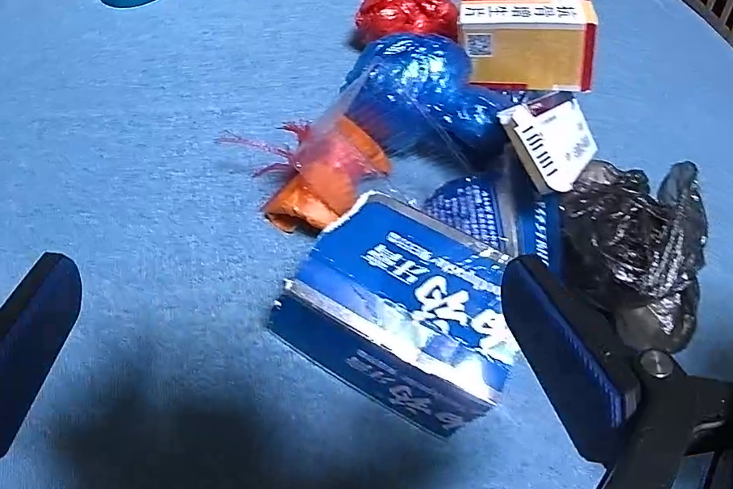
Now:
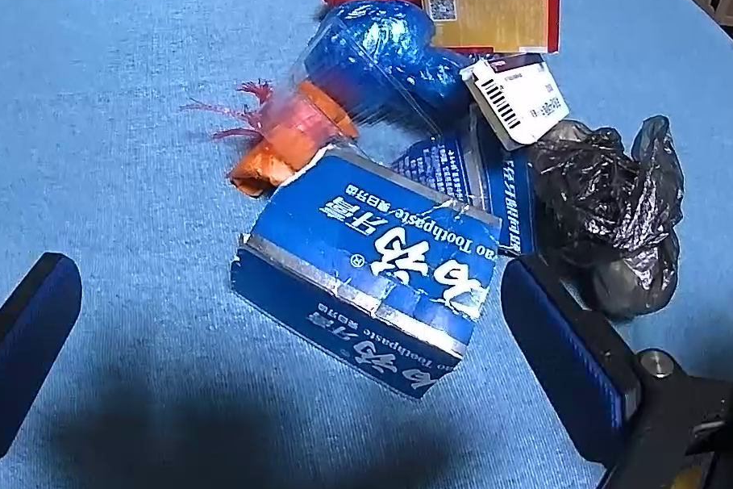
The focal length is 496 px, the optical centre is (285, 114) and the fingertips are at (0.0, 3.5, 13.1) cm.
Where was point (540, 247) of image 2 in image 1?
[566, 285]
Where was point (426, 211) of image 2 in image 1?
[466, 260]
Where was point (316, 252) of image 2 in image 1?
[359, 300]
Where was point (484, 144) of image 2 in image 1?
[517, 186]
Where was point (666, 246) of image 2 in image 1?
[688, 293]
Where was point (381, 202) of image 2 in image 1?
[422, 251]
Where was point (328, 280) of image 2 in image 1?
[369, 327]
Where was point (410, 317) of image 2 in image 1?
[448, 365]
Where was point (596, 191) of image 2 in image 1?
[624, 237]
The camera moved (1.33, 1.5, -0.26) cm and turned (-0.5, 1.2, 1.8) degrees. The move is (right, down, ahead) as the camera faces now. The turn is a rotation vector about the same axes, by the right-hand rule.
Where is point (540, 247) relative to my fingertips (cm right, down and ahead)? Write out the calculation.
Match in image 1: (566, 285)
Lens distortion: too large to triangulate
Estimated depth ≈ 20.7 cm
Right of the camera ≈ 12.1 cm
Down from the camera ≈ 6.3 cm
Offset = (right, down, depth) - fingertips = (12.1, 6.3, 20.7) - (0.0, 3.5, 13.1) = (12.1, 2.8, 7.6) cm
Between the fingers? no
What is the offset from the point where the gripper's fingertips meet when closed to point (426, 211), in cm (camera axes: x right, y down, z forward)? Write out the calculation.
Match in image 1: (466, 260)
Lens distortion: too large to triangulate
Estimated depth ≈ 17.3 cm
Right of the camera ≈ 5.1 cm
Down from the camera ≈ 3.5 cm
Offset = (right, down, depth) - fingertips = (5.1, 3.5, 17.3) - (0.0, 3.5, 13.1) = (5.1, 0.0, 4.2) cm
Between the fingers? no
